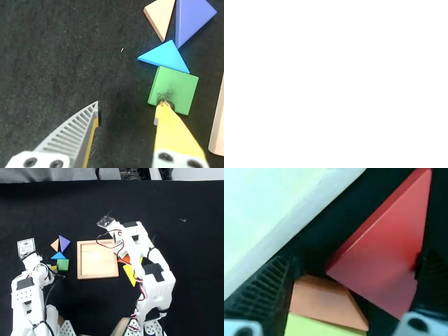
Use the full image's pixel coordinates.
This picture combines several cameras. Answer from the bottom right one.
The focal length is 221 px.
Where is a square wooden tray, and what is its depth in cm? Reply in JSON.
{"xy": [326, 190], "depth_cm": 10.2}
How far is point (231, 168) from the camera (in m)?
0.10
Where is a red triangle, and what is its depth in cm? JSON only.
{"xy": [385, 253], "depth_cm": 11.9}
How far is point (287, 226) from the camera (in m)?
0.11
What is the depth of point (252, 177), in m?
0.10
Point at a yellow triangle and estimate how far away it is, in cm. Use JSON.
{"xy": [311, 329], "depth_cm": 13.7}
